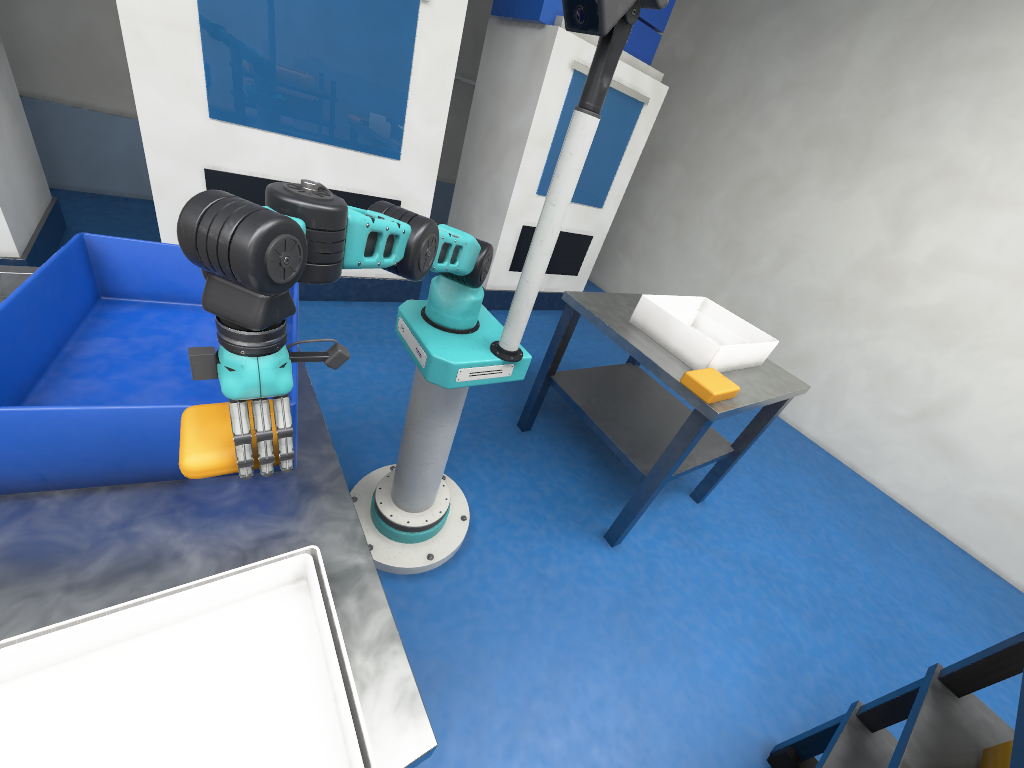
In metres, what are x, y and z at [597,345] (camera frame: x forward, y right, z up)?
(3.460, 0.734, 0.330)

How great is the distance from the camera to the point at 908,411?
8.987ft

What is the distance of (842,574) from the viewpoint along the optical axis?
208.4cm

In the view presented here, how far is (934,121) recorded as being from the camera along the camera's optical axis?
98.66 inches

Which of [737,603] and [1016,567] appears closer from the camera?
[737,603]

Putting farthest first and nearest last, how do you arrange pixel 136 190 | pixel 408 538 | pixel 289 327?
pixel 136 190 > pixel 408 538 > pixel 289 327

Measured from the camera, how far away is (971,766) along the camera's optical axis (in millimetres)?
818

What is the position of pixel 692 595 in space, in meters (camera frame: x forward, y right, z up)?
(1.709, 0.765, -0.897)

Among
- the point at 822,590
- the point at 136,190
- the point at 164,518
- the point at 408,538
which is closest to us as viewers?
the point at 164,518

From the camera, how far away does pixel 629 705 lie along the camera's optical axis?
1301 mm

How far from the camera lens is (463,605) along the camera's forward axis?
1.398 meters

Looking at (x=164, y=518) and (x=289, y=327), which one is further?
(x=289, y=327)

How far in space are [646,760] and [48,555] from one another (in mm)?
1501

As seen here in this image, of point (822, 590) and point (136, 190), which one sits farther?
point (136, 190)

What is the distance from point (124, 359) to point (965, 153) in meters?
4.034

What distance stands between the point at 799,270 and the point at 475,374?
10.845ft

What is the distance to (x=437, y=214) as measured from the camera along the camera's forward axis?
4.442m

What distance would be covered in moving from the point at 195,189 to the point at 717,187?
12.612 feet

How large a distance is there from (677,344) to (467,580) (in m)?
1.191

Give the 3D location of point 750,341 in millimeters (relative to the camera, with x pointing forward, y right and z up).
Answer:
(1815, 1073, 191)

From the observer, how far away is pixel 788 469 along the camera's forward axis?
275.7 cm

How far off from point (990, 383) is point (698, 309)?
2047 mm

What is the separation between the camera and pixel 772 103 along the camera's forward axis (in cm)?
318.8
